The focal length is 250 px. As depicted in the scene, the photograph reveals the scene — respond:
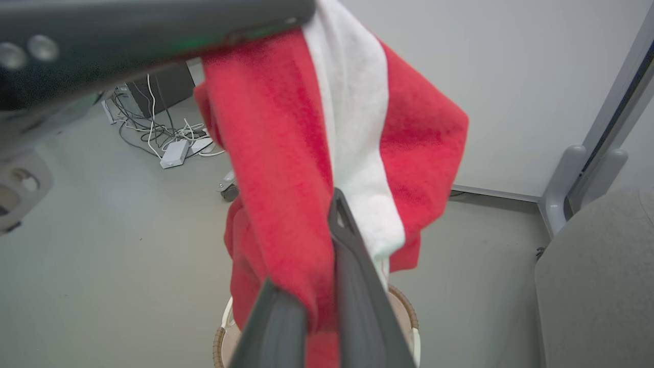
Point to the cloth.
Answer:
(306,245)

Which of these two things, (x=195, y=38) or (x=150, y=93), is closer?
(x=195, y=38)

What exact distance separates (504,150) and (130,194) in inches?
51.00

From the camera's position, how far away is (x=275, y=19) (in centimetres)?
7.1

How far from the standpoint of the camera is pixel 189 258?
712 millimetres

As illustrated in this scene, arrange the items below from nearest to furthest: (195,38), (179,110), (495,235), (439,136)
(195,38)
(439,136)
(495,235)
(179,110)

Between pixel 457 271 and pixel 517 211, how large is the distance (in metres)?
0.30

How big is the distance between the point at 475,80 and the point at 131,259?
1.04 meters

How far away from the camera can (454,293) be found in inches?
21.83

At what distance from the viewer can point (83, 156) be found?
133.8 cm

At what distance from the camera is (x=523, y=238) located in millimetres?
641

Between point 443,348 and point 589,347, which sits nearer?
point 589,347

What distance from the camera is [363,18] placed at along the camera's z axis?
0.55 meters

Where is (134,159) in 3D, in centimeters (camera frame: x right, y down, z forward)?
(-95.8, -11.1, 123.6)

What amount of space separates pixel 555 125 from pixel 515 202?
0.937 feet

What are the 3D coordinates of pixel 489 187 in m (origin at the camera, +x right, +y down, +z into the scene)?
(0.455, 0.017, 0.681)

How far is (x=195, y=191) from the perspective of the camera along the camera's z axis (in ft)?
3.16

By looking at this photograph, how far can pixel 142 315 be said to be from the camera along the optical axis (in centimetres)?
58.9
